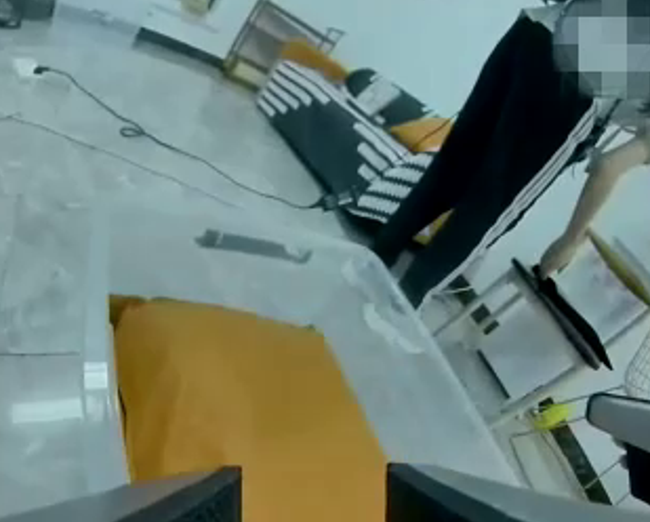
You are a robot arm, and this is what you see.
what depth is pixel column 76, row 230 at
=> 0.58 meters
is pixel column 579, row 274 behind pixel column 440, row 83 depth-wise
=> No
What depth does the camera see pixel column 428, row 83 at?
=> 1.98 meters
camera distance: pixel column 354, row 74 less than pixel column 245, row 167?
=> No
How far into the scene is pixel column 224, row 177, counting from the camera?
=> 1.11 meters
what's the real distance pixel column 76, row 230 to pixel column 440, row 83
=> 2.13 meters
